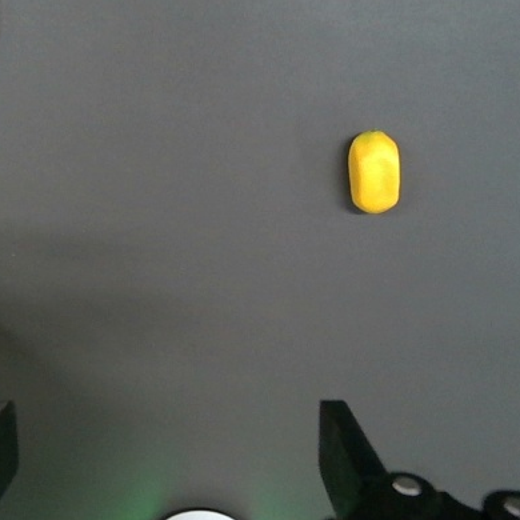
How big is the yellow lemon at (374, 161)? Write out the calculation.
True size ≈ 8.1 cm
Endpoints: (374, 131), (374, 214)
Size in pixels = 214 − 131 = 83 px
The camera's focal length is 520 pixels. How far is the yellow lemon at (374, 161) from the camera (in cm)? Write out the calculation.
Depth = focal length × true size / size in pixels = 520 × 8.1 / 83 = 50.7 cm
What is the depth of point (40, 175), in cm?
54.8
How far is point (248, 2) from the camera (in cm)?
49.3
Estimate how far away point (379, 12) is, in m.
0.49
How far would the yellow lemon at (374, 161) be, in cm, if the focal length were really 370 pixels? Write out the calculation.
Depth = focal length × true size / size in pixels = 370 × 8.1 / 83 = 36.1 cm
